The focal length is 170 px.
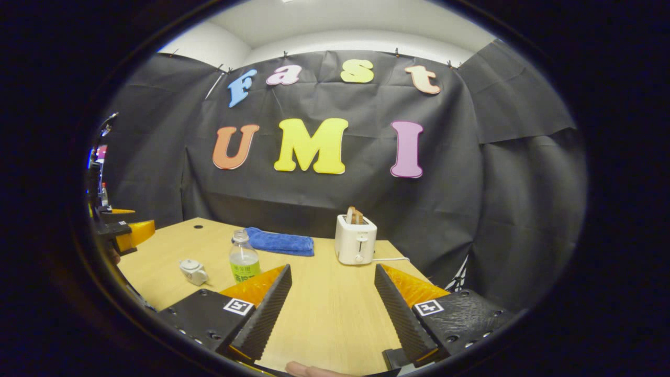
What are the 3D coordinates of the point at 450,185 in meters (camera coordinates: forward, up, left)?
(0.651, 0.038, -0.532)

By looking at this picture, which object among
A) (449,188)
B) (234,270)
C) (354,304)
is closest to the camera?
(234,270)

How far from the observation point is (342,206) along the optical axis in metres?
0.784

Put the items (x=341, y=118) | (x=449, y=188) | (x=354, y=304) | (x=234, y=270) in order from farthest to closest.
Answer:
1. (x=341, y=118)
2. (x=449, y=188)
3. (x=354, y=304)
4. (x=234, y=270)

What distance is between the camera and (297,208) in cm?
80.7

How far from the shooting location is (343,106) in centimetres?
79.8

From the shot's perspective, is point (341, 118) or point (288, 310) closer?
point (288, 310)

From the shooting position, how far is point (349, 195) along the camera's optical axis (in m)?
0.776

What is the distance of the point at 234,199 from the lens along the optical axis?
0.853 metres

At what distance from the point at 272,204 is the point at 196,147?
2.748ft

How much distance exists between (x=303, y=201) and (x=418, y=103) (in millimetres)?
843

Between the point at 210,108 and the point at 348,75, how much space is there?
109.3 centimetres

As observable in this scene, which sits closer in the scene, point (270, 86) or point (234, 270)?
point (234, 270)

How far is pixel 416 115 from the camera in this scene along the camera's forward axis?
703mm

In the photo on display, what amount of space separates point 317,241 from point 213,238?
0.518 m

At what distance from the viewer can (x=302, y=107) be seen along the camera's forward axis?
2.698ft

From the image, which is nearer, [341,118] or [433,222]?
[433,222]

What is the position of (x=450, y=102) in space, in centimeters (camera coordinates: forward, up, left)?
(63.9, 55.7, -63.3)

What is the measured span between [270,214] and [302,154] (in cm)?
38.8

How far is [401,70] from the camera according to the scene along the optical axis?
747mm

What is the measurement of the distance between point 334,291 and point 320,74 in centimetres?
122.8

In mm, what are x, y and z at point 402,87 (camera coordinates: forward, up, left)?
(740, 680, -382)

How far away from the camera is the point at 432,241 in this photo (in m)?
0.675
